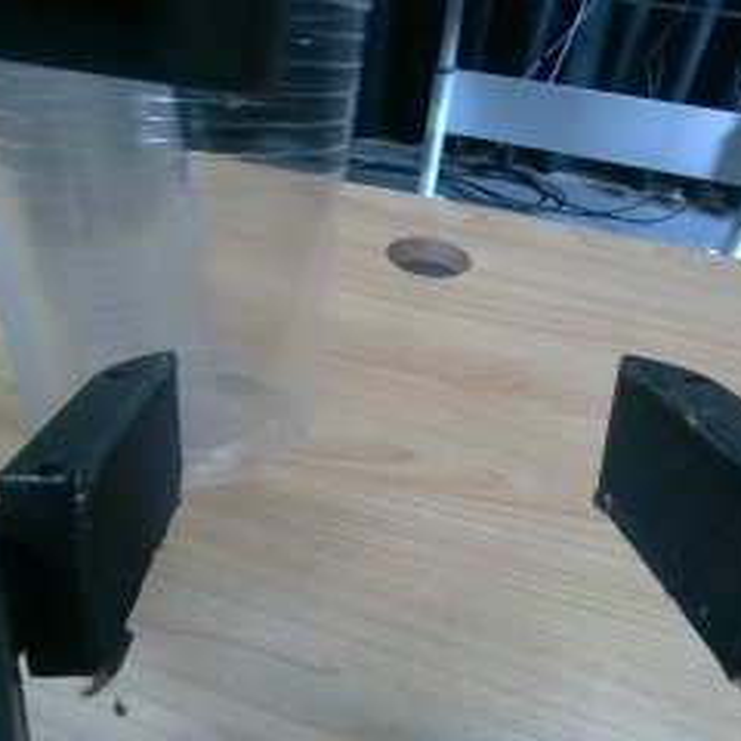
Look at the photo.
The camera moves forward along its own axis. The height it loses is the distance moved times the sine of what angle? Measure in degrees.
38°

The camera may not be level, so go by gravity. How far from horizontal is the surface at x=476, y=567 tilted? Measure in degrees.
0°

